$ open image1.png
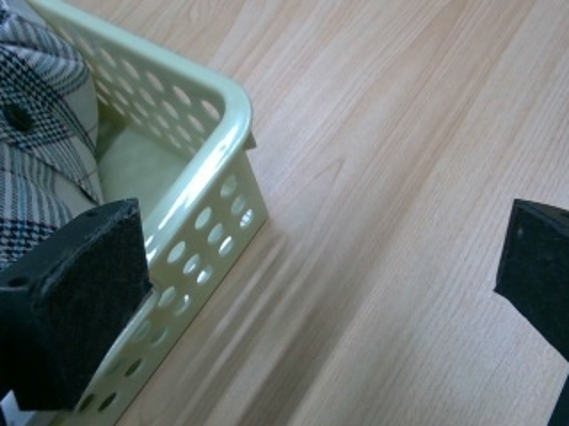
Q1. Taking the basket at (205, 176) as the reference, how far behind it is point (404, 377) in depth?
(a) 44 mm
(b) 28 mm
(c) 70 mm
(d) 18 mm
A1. (a) 44 mm

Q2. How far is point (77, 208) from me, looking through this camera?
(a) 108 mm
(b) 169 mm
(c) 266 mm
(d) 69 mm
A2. (b) 169 mm

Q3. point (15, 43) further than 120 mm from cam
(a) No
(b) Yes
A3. (b) Yes

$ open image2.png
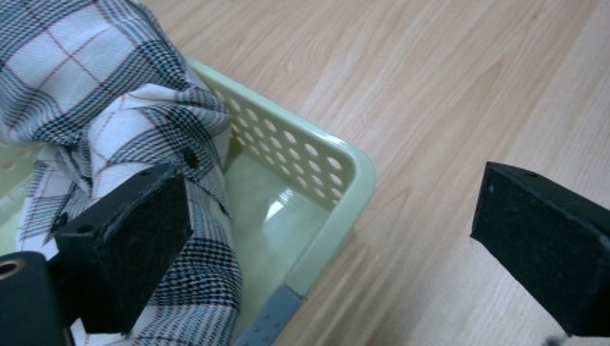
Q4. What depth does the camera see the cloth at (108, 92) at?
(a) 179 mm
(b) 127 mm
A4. (a) 179 mm

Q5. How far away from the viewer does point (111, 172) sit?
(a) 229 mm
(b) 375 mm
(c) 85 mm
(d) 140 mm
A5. (d) 140 mm

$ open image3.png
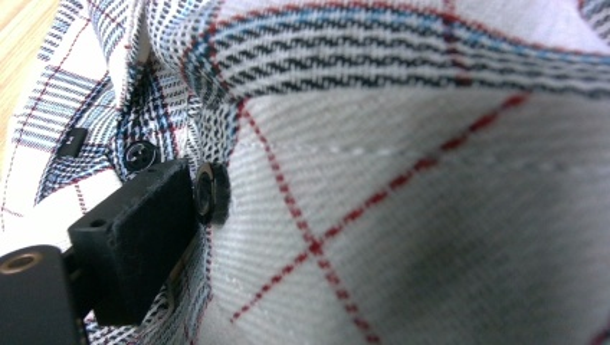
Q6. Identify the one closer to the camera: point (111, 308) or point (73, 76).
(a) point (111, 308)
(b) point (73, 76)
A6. (a) point (111, 308)

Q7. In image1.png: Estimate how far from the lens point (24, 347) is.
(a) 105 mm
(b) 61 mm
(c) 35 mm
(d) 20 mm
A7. (b) 61 mm

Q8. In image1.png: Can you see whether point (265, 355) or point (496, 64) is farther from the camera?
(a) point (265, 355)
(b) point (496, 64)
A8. (b) point (496, 64)

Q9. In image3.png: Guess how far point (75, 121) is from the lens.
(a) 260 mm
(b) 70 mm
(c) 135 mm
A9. (c) 135 mm

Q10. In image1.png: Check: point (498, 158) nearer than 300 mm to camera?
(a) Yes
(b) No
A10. (a) Yes

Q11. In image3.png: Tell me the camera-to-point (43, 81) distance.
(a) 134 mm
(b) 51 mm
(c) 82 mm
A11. (a) 134 mm

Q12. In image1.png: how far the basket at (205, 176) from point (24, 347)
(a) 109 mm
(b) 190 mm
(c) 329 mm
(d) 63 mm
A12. (d) 63 mm

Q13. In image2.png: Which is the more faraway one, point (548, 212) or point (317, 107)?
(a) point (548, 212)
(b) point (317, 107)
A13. (b) point (317, 107)

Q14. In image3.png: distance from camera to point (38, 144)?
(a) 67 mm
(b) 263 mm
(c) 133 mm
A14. (c) 133 mm

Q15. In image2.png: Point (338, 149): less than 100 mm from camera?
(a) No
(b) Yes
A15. (a) No

